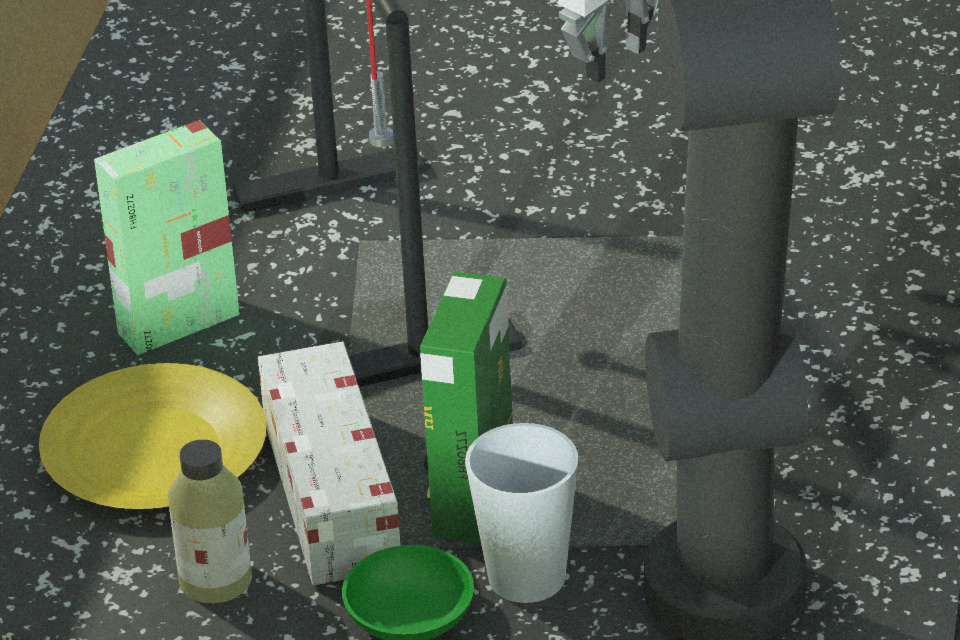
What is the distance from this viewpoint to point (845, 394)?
2.612 meters

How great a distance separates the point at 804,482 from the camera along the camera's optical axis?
253.2cm

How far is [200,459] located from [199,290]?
31.7 cm

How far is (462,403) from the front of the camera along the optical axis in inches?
94.83

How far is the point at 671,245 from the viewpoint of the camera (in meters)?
2.769

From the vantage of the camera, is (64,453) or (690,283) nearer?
(690,283)

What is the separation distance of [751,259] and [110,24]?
106.5 cm

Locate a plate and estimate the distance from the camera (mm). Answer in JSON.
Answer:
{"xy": [146, 431], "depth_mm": 2605}

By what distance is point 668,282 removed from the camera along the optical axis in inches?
107.47

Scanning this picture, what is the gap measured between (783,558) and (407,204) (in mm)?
402

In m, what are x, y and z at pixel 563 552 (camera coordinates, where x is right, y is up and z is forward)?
(0.060, -0.167, 2.425)

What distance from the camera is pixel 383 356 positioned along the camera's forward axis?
2.650 m

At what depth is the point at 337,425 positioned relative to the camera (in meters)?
2.499

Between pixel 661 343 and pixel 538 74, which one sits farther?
pixel 538 74

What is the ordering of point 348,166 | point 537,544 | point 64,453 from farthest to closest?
1. point 348,166
2. point 64,453
3. point 537,544

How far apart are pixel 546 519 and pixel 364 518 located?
0.138 meters

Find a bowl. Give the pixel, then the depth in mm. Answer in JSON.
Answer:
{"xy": [408, 592], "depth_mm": 2448}

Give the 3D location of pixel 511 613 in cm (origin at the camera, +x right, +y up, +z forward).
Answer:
(2.3, -21.1, 243.2)

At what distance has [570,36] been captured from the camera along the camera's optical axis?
8.467 ft
